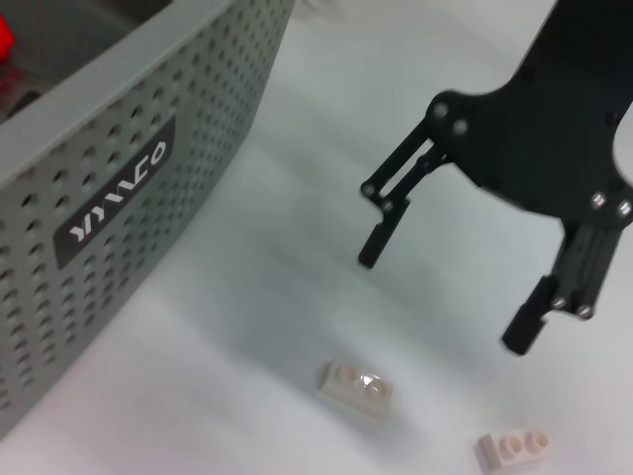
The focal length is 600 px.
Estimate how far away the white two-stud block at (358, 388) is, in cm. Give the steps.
True size ≈ 1.7 cm
Endpoints: (350, 405), (366, 372)
Size in pixels = sqrt((366 - 350)^2 + (405 - 372)^2) = 37 px
Depth = focal length * true size / size in pixels = 600 * 1.7 / 37 = 27.6 cm
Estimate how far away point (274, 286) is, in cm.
30.4
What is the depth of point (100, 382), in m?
0.25
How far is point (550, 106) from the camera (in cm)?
18.8
